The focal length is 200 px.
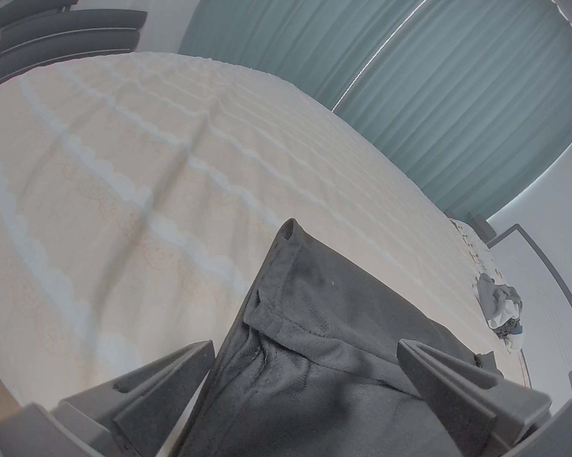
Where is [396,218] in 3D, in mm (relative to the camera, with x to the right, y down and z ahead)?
(240, -26, 388)

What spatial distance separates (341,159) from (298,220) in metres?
0.302

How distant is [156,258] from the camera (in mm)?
108

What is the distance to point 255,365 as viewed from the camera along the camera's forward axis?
0.290 feet

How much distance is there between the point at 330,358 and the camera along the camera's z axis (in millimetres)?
102

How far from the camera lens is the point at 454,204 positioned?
4.591 feet

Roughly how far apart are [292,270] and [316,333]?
0.047 metres

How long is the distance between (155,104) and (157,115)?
0.120 ft

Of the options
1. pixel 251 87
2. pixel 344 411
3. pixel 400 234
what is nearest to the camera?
pixel 344 411

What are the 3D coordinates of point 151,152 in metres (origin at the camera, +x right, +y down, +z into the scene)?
(-0.119, -0.069, 0.152)

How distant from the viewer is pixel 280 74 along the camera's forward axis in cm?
137.8

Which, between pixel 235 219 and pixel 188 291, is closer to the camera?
pixel 188 291

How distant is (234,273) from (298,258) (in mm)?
49

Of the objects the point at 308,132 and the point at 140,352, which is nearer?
the point at 140,352

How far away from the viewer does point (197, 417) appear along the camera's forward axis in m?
0.059

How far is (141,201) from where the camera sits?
0.118 m

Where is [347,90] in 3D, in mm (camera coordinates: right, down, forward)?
(440, -1059, 1278)

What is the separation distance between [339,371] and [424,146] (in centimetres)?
174.5

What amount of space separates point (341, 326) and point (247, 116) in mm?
343

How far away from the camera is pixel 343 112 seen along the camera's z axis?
1.383 metres

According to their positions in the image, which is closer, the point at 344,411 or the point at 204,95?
the point at 344,411

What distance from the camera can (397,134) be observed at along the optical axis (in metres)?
1.313

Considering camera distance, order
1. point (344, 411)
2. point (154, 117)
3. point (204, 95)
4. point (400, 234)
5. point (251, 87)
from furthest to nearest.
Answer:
point (251, 87) > point (400, 234) > point (204, 95) > point (154, 117) > point (344, 411)
